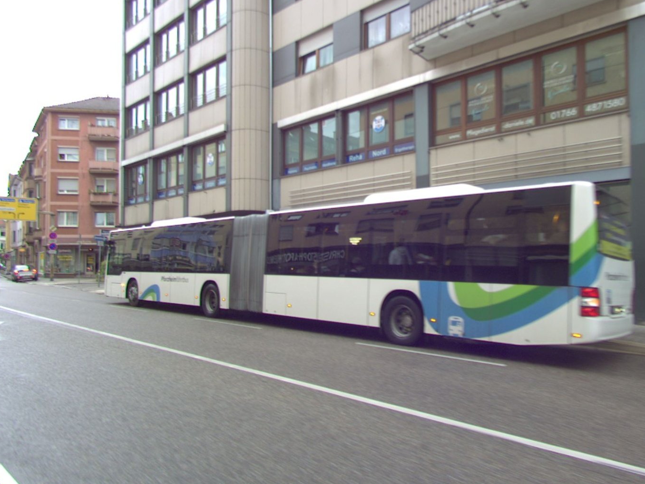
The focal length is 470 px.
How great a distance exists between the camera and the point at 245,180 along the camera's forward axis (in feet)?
64.6

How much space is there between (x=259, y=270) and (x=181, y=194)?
521 inches

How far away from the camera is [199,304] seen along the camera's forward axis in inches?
550

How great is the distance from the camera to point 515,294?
7167 millimetres

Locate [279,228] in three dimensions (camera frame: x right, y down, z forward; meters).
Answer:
(-1.01, -0.30, 11.52)

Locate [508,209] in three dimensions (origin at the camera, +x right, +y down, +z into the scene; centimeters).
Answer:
(298, -51, 738)

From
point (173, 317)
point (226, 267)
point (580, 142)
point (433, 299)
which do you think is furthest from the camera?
point (173, 317)

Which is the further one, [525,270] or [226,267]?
[226,267]

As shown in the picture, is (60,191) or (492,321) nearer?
(492,321)

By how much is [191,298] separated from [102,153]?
42300mm

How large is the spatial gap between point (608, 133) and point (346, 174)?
8497 millimetres

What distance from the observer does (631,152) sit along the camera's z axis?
1036 centimetres

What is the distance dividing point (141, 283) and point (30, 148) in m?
58.1

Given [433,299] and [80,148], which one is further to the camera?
[80,148]

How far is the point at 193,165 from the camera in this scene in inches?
900

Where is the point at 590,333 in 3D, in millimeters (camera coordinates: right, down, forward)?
(3777, 1251, 6375)

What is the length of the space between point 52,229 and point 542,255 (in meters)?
52.6

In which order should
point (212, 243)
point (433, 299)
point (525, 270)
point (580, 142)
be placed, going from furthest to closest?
point (212, 243) → point (580, 142) → point (433, 299) → point (525, 270)

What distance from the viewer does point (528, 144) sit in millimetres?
12120

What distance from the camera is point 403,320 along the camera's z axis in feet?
29.6

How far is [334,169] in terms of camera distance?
1733 cm

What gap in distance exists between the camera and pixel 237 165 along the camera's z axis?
65.4 feet

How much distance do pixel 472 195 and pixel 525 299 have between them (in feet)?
6.35
